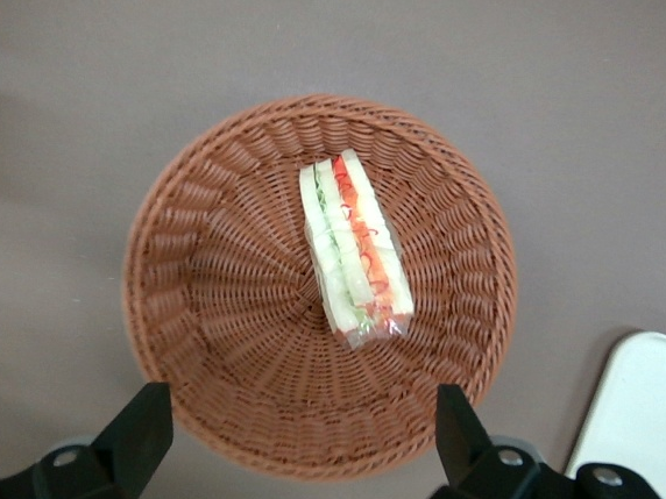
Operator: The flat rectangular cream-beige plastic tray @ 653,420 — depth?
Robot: The flat rectangular cream-beige plastic tray @ 653,420 has a depth from the camera of 40.8 cm.
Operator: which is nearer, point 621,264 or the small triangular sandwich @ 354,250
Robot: The nearer to the camera, of point 621,264 and the small triangular sandwich @ 354,250, is the small triangular sandwich @ 354,250.
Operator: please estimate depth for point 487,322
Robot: The camera depth at point 487,322 is 34.5 cm.
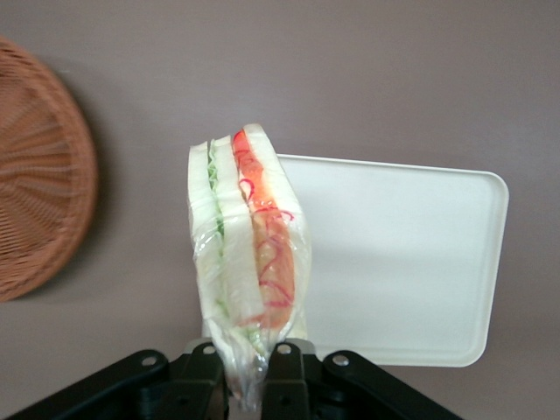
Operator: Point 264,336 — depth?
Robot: Point 264,336 has a depth from the camera of 12.2 cm.
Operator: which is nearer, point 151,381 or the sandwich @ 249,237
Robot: The nearer to the camera, of point 151,381 and the sandwich @ 249,237, is point 151,381.
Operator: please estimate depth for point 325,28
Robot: The camera depth at point 325,28 is 40.7 cm.
